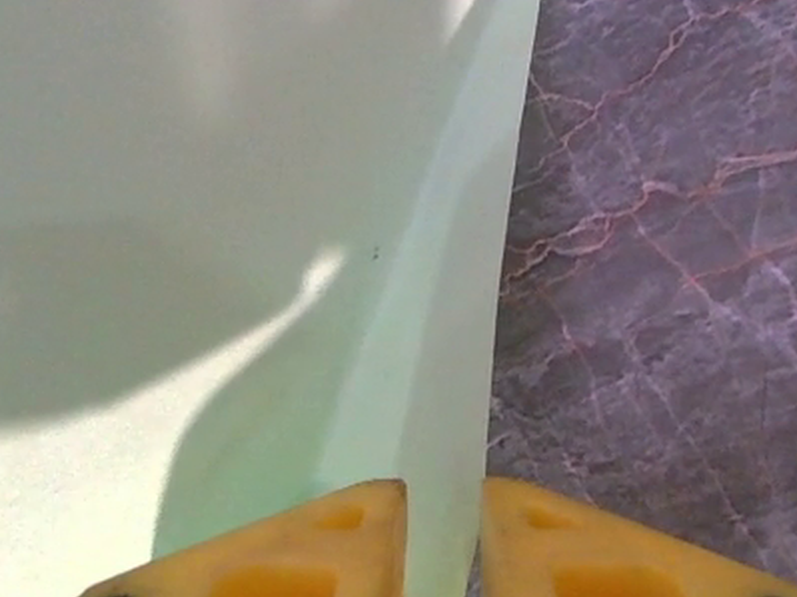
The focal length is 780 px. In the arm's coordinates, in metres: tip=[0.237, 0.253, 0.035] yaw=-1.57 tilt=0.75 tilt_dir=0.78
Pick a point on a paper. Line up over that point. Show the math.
Paper: pixel (152, 194)
Spot straight below the gripper: (527, 476)
Gap right in the picture ~ -0.041 m
Gap up in the picture ~ 0.039 m
Picture right, in the arm's axes = (cos(yaw), sin(yaw)) = (cos(-1.57), sin(-1.57)) = (0.001, -1.000)
Picture up, in the arm's axes = (-sin(yaw), cos(yaw)) = (1.000, 0.001)
Move = gap right * picture right + gap up * picture up = -0.041 * (0.001, -1.000) + 0.039 * (1.000, 0.001) = (0.039, 0.041) m
New position = tip + move = (0.237, 0.253) + (0.039, 0.041) = (0.276, 0.294) m
Distance to move = sqrt(0.039**2 + 0.041**2) = 0.057 m
Lined up already (within 0.02 m)? 0.057 >= 0.02, so no
